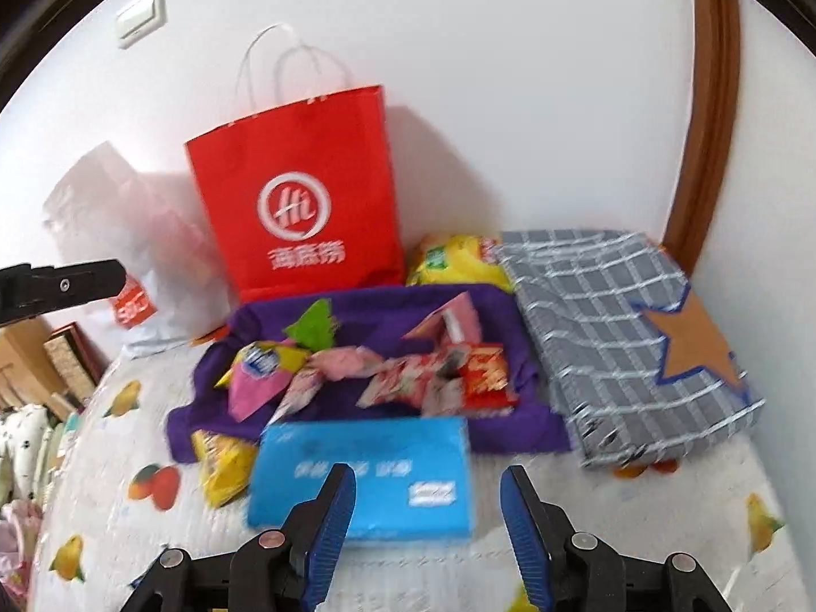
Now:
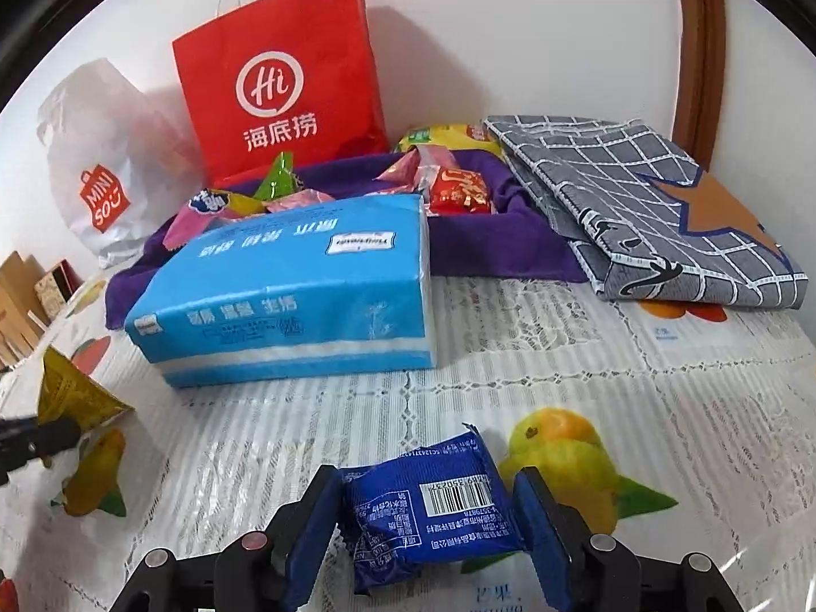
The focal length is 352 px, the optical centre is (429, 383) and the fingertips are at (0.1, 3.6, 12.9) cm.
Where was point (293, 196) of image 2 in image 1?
[338, 352]
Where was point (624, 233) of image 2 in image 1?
[604, 430]
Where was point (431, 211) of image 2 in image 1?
[463, 402]
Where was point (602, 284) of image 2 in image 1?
[585, 462]
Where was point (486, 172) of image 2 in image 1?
[504, 340]
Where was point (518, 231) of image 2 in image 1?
[528, 428]
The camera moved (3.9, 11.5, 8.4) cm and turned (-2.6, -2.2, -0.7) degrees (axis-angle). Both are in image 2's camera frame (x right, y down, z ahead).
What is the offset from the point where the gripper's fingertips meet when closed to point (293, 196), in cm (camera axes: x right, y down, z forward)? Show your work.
Same point in image 1: (338, 352)
Lens distortion: too large to triangulate
Estimated depth ≈ 25.2 cm
Right of the camera ≈ -11.5 cm
Down from the camera ≈ -15.8 cm
From the fingertips = (right, down, depth) - fingertips = (-11.5, -15.8, 25.2) - (0.1, 3.6, 12.9) = (-11.6, -19.4, 12.3) cm
If I closed now, would that point be between the fingertips? no
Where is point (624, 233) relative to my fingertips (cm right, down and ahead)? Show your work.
Same point in image 1: (604, 430)
Lens distortion: too large to triangulate
Estimated depth ≈ 17.0 cm
Right of the camera ≈ 11.5 cm
Down from the camera ≈ -8.8 cm
From the fingertips = (right, down, depth) - fingertips = (11.5, -8.8, 17.0) - (0.1, 3.6, 12.9) = (11.4, -12.4, 4.1) cm
If I closed now, would that point be between the fingertips? no
